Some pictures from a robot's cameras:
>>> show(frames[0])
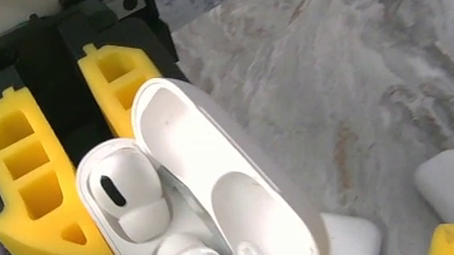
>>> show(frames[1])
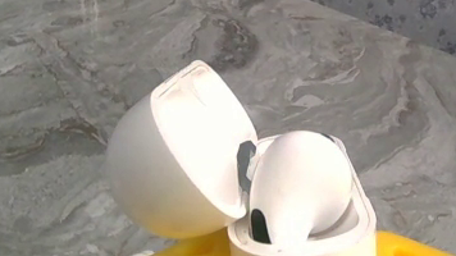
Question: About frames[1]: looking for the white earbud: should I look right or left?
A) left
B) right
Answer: B

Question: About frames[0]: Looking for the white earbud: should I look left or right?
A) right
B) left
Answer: B

